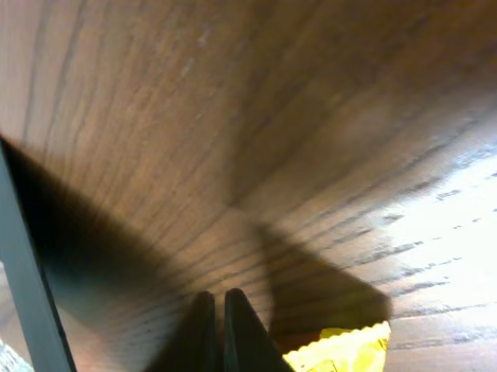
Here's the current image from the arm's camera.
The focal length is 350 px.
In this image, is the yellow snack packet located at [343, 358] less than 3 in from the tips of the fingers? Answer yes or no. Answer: Yes
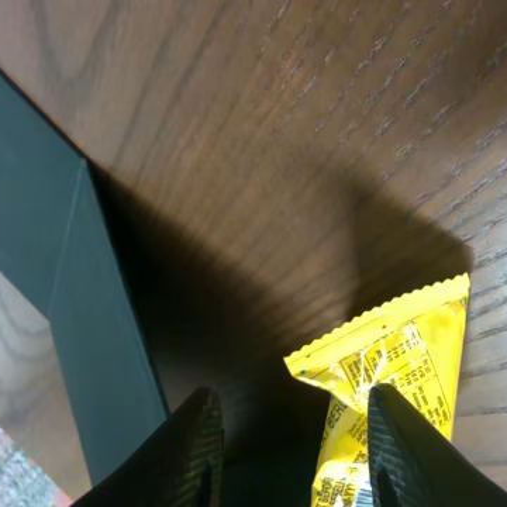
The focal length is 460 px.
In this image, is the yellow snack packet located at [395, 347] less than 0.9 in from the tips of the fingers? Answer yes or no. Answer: No
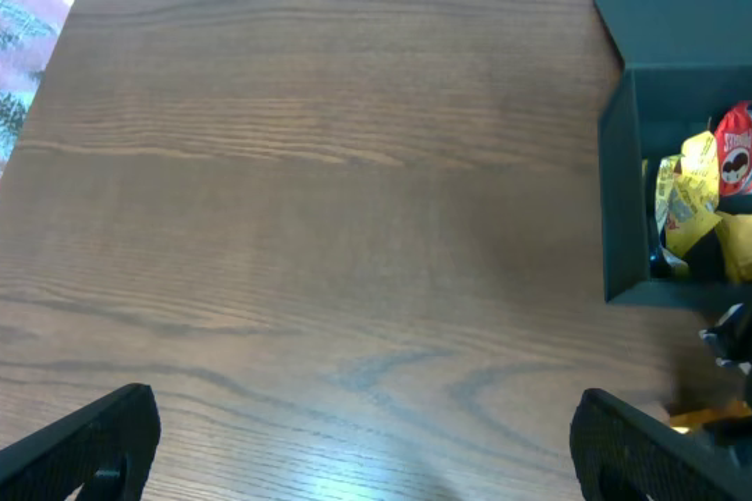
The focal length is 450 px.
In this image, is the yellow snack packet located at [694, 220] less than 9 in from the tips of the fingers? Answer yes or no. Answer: No
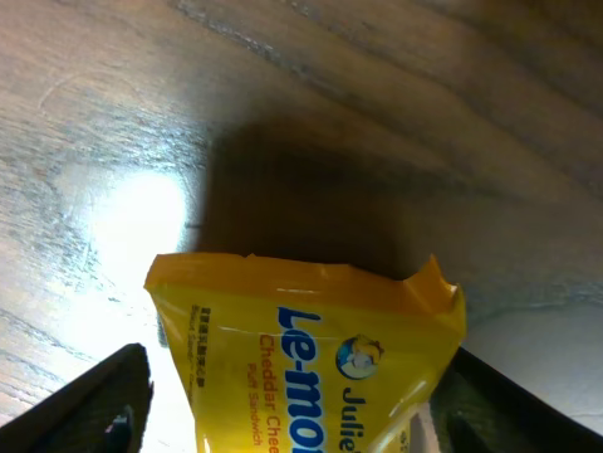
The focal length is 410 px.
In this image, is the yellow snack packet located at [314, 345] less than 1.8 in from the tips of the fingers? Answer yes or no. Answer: Yes
